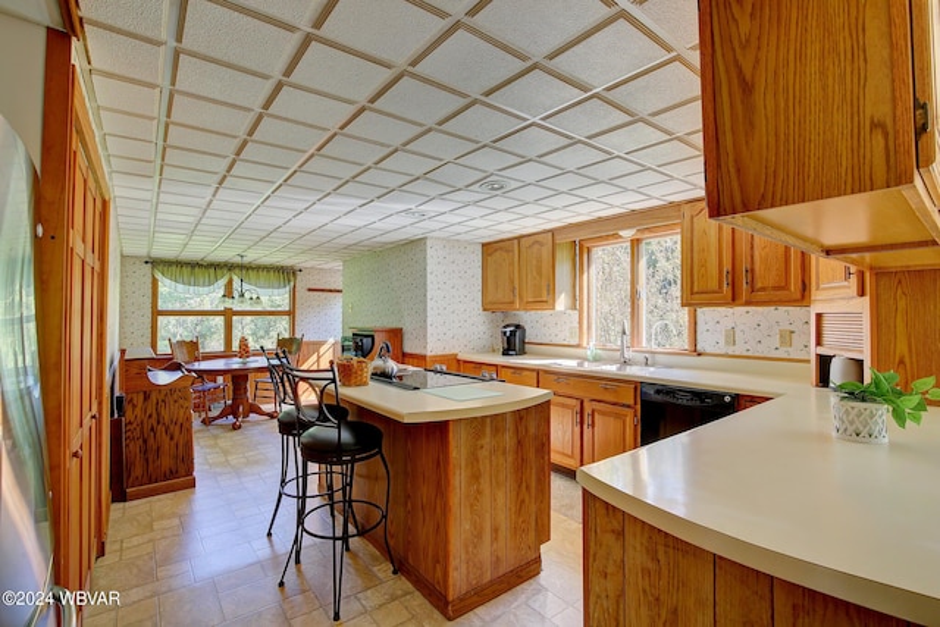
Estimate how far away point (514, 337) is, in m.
4.86
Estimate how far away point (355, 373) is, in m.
2.49
